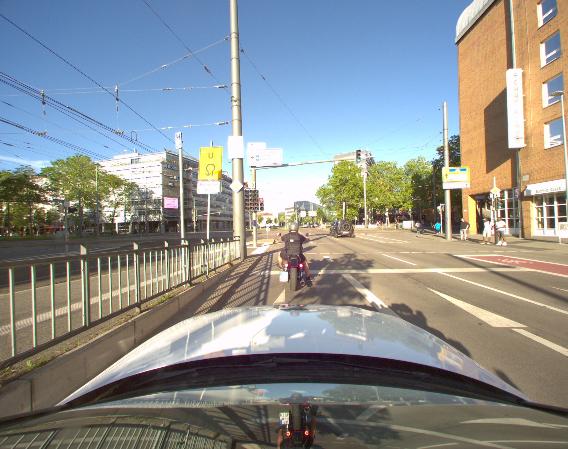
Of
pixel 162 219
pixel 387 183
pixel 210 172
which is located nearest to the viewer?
pixel 210 172

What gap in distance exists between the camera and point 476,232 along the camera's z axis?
2033 centimetres

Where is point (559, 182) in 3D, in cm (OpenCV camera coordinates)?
(1761, -265, 1323)

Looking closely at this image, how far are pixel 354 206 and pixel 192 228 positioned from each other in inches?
2191

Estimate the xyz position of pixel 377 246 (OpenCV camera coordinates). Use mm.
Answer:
(6153, 1432, 13909)

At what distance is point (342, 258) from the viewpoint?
9.31 m

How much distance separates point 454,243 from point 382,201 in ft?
153

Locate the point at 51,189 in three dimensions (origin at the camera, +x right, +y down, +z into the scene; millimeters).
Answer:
(-45723, -6733, 42854)

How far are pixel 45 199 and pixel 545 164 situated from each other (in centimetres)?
6834

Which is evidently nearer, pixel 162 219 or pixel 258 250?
pixel 258 250

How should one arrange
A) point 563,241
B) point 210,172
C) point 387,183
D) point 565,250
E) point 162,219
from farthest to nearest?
point 162,219, point 387,183, point 563,241, point 565,250, point 210,172

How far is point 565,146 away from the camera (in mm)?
11893

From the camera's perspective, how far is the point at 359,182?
59270 mm

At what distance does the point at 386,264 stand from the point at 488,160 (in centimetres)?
1902

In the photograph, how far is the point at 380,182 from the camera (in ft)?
205

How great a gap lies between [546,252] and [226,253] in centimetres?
1521

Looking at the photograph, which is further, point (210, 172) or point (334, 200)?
point (334, 200)

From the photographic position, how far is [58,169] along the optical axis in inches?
2034

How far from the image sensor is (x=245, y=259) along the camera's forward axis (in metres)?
8.77

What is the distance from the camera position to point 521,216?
51.3 ft

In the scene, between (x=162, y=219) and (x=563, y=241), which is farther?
(x=162, y=219)

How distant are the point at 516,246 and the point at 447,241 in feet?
14.9

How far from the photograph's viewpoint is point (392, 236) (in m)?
23.4
